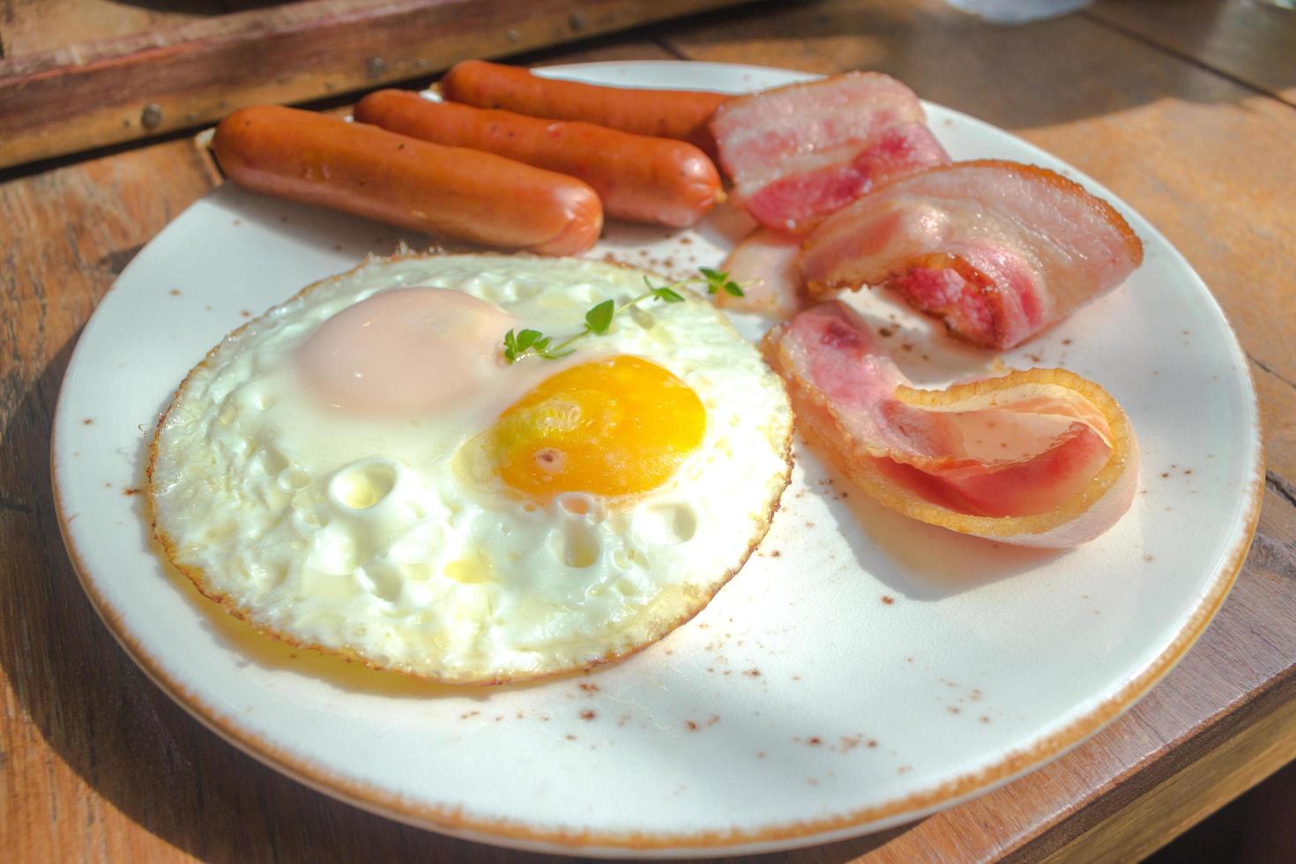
Distance between the sausage at pixel (405, 179) and the egg yolk at pixel (599, 429) please
[a] 2.5 cm
[b] 12.3 cm
[c] 4.2 cm
[d] 7.2 cm

b

Which has the larger distance to the camera, the sausage at pixel (405, 179) or the egg yolk at pixel (599, 429)?
[a] the egg yolk
[b] the sausage

b

What depth does the camera see the fried egg at?
[a] 27.7 cm
[b] 45.8 cm

a

At what distance from the camera does the pink bacon meat at pixel (959, 436) appear?
[a] 15.5 cm
[b] 31.2 cm

b

